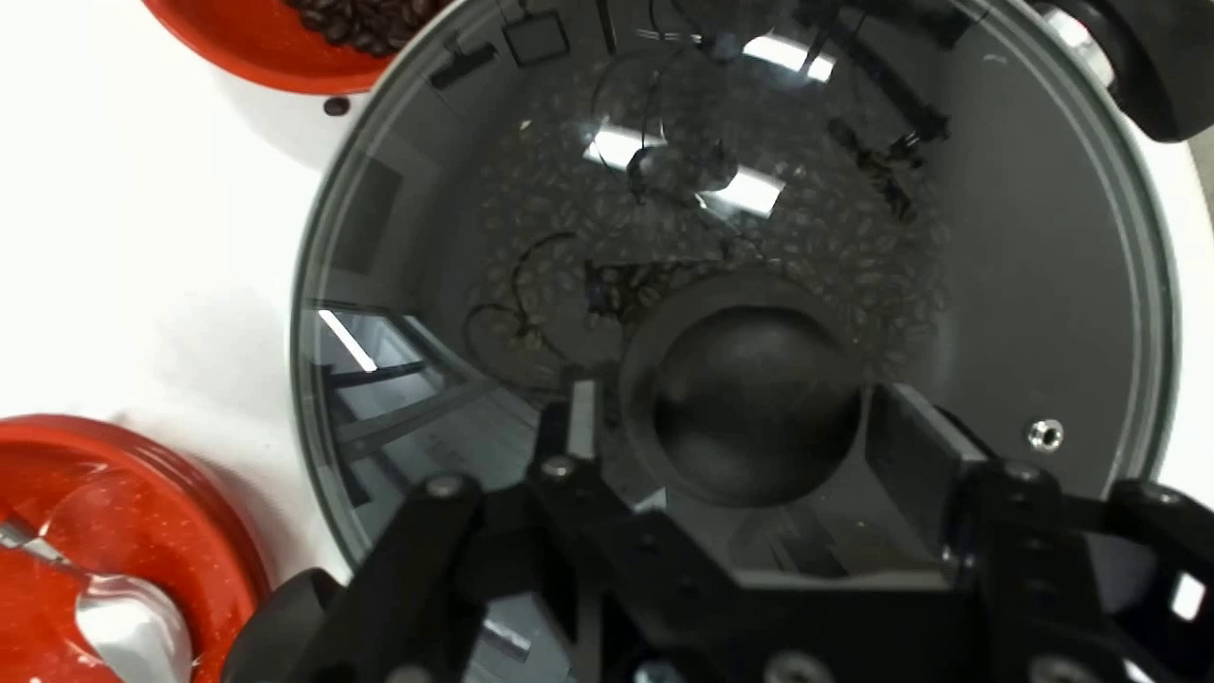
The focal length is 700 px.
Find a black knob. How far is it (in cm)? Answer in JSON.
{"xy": [760, 408], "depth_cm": 15.8}
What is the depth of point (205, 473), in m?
0.275
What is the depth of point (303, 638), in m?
0.199
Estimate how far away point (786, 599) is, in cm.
9.2
